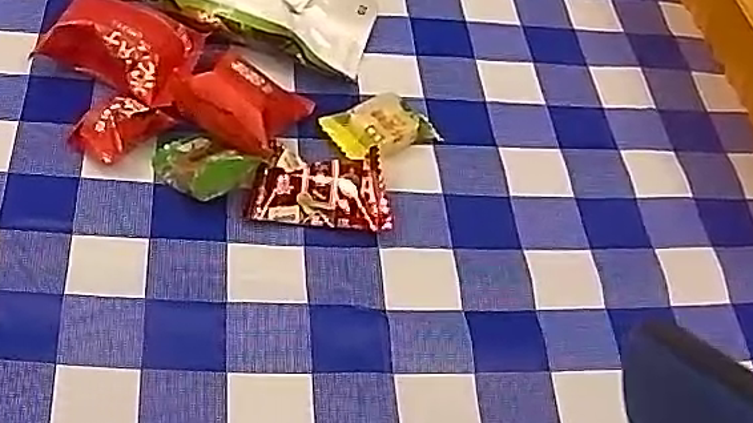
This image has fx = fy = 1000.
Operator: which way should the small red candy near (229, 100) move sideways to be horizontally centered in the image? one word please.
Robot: right
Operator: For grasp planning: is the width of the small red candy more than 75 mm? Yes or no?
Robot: no
